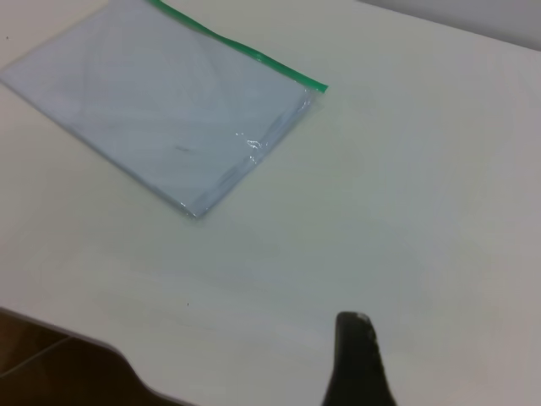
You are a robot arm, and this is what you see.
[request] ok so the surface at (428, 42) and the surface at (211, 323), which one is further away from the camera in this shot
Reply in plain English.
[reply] From the camera's viewpoint, the farther of the surface at (428, 42) and the surface at (211, 323) is the surface at (428, 42).
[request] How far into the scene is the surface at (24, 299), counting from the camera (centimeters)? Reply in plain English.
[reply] The surface at (24, 299) is at a depth of 47.3 cm.
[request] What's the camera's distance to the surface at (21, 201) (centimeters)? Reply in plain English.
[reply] Seen from the camera, the surface at (21, 201) lies at a depth of 52.7 cm.
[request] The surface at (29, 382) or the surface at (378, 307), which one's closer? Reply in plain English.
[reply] Between the surface at (378, 307) and the surface at (29, 382), the one more in the foreground is the surface at (378, 307).
